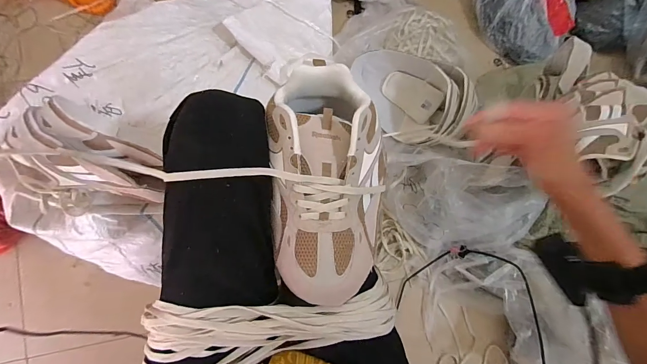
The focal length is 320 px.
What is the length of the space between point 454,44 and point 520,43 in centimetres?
18.9

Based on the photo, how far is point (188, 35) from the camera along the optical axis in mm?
669

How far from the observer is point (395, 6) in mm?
762

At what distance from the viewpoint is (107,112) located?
0.613 m

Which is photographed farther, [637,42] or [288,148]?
[637,42]

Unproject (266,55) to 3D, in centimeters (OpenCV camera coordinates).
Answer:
(-12.6, -28.0, 69.6)

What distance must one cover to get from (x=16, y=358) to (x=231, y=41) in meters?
0.774

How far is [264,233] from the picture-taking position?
0.354m

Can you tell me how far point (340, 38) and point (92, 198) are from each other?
0.615 metres

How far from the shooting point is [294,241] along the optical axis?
346 millimetres

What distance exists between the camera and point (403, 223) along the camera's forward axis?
0.710 metres

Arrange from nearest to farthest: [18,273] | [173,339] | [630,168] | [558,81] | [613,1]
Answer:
[173,339]
[630,168]
[558,81]
[18,273]
[613,1]

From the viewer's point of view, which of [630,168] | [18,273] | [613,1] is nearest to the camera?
[630,168]

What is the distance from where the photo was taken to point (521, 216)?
63.4 centimetres

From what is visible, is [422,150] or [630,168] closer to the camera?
[630,168]

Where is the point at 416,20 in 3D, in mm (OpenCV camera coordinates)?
(212, -371, 723)

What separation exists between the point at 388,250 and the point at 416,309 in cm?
14.9

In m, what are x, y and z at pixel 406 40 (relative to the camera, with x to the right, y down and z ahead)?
(0.193, -0.326, 0.728)

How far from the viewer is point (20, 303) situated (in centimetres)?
64.5

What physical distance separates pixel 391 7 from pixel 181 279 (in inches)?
29.55

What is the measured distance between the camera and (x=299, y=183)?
0.334 m

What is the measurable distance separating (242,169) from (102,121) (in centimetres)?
45.2
